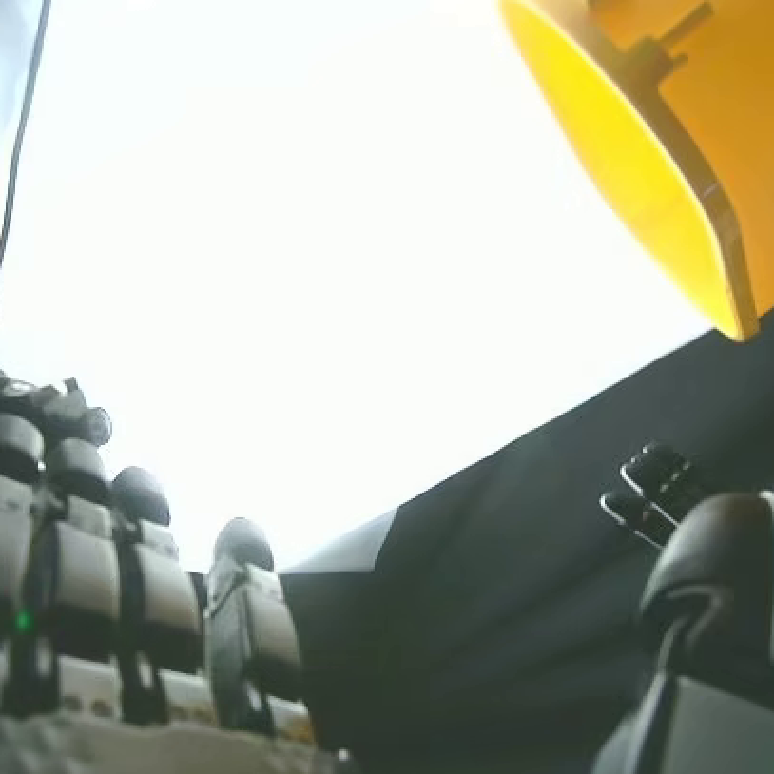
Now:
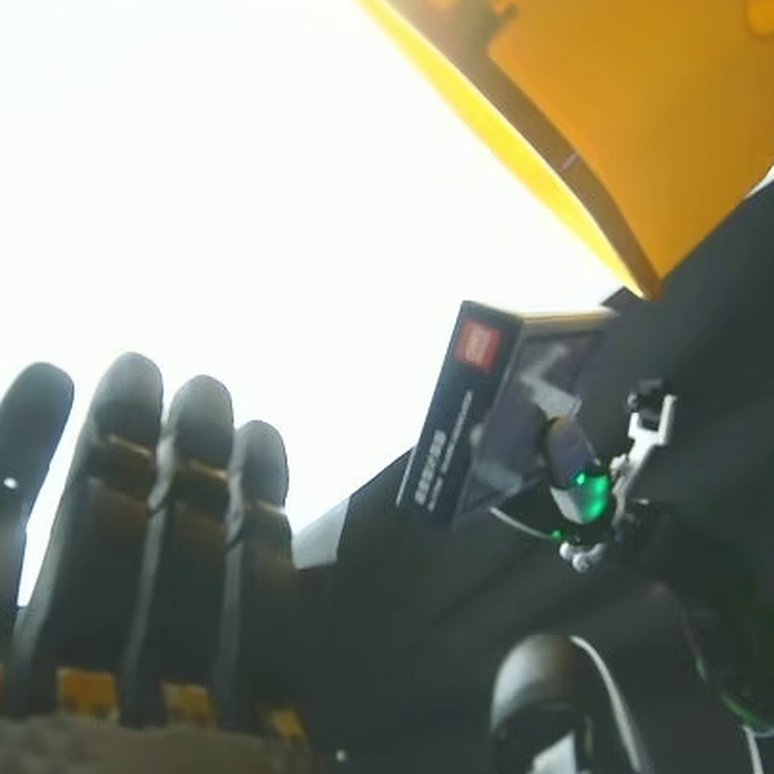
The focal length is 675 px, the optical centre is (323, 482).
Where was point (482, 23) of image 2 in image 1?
[655, 65]
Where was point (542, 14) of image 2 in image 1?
[706, 64]
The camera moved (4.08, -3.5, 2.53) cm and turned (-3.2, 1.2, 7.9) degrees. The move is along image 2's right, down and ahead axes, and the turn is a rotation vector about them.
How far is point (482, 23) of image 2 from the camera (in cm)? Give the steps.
Match in image 1: (655, 65)
Lens distortion: too large to triangulate
Estimated depth: about 18.1 cm
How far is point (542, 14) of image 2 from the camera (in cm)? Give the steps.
Match in image 1: (706, 64)
Lens distortion: too large to triangulate
Estimated depth: about 18.2 cm
